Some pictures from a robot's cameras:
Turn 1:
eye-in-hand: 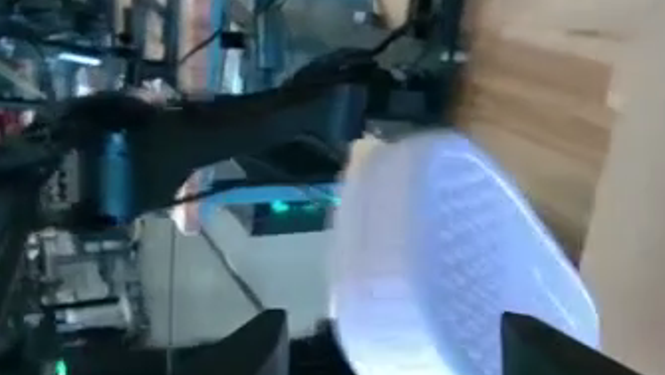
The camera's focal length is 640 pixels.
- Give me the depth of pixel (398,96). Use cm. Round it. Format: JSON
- {"answer_cm": 68}
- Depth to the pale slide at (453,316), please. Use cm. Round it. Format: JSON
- {"answer_cm": 16}
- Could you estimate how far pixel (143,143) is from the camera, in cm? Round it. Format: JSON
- {"answer_cm": 46}
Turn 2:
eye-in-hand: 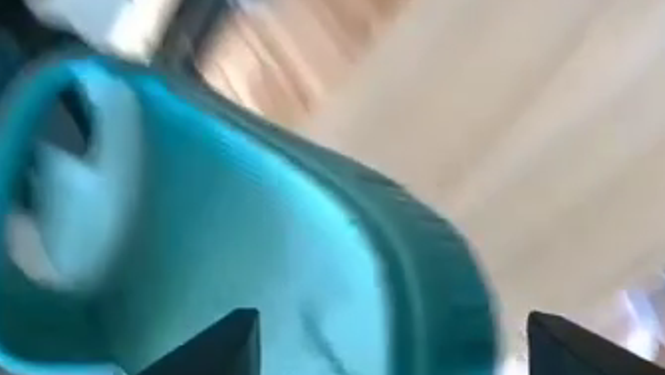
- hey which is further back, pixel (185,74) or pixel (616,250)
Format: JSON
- {"answer": "pixel (185,74)"}
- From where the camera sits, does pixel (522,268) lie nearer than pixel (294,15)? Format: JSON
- {"answer": true}
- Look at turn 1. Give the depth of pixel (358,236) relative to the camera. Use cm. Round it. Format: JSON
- {"answer_cm": 16}
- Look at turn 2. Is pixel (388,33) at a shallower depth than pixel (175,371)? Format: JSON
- {"answer": false}
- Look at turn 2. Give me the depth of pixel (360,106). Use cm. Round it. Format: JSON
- {"answer_cm": 38}
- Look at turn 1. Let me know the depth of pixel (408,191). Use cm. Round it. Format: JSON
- {"answer_cm": 16}
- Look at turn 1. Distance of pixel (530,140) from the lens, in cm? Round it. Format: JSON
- {"answer_cm": 59}
